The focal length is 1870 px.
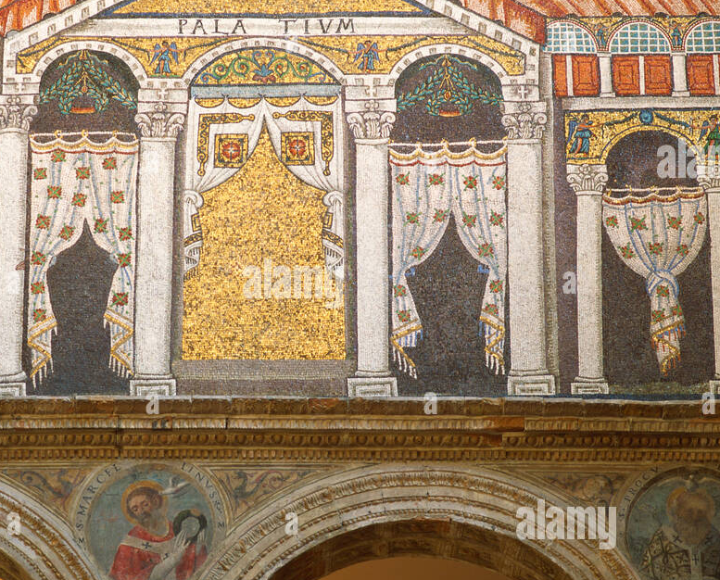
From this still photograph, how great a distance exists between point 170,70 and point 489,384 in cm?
318

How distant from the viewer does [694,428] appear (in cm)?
1241

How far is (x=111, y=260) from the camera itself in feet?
42.2

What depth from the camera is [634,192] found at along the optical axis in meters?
13.1

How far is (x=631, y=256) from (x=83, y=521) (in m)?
4.13

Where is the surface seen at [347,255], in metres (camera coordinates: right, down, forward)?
(-0.09, -0.24, 12.92)

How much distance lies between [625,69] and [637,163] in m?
0.71

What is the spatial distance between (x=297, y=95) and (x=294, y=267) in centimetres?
128

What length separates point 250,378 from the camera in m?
12.6

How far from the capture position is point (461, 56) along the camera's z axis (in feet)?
43.9

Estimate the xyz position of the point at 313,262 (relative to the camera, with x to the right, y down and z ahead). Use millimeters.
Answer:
(-319, -188, 12894)

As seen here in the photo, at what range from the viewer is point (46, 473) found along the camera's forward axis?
1227 cm

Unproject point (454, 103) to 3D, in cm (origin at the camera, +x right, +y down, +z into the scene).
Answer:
(66, -131, 1326)

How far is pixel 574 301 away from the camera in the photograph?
42.1 ft

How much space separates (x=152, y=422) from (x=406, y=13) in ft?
11.5

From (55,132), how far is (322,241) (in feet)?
6.70

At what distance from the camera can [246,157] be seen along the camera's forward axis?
13.1 m

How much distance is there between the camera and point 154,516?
12191 millimetres
